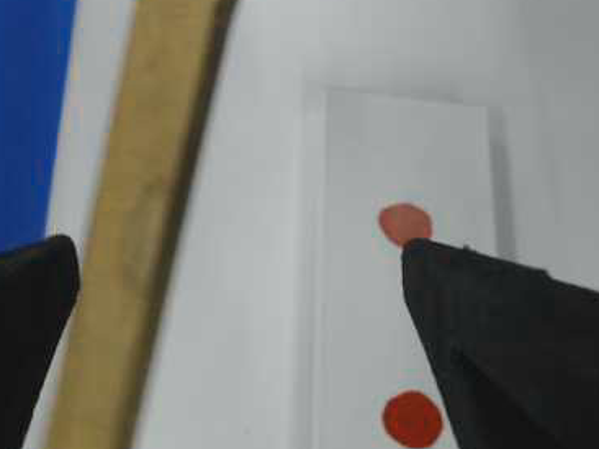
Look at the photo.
The range from the camera to the surface at column 259, row 323 is 329 millimetres.
The distance between the lens and the surface at column 308, row 90 is 370 millimetres.
The surface at column 547, row 95 appears at a camera distance of 382 millimetres.
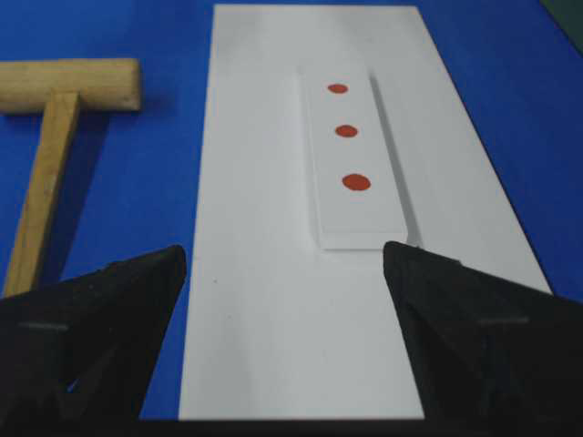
The range from the camera to the surface at column 553, row 165 is 442 millimetres.
The distance between the lens and the surface at column 100, row 160 is 438 millimetres.
The surface at column 498, row 301 appears at a camera distance of 100 millimetres.
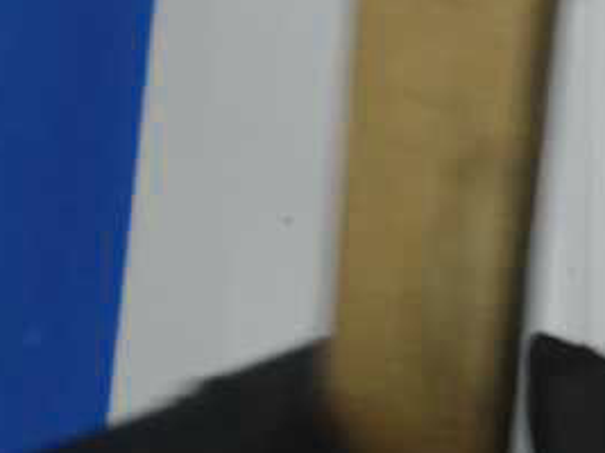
The range from the camera to the surface at column 343, row 386 is 126 millimetres.
The distance between the lens and the surface at column 549, row 261 is 271 millimetres.
The surface at column 284, row 234 appears at a camera distance of 277 millimetres.
